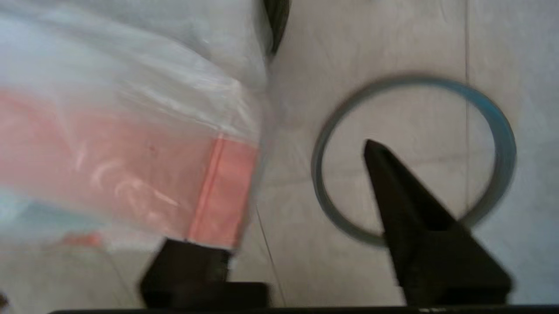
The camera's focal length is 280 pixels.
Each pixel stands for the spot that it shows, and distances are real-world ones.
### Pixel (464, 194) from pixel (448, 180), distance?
approx. 0.033 meters

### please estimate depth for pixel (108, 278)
approx. 0.534 meters

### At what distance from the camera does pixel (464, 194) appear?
approx. 0.383 meters

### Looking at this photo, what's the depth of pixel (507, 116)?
approx. 0.340 meters

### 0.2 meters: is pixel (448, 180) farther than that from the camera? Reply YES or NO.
YES

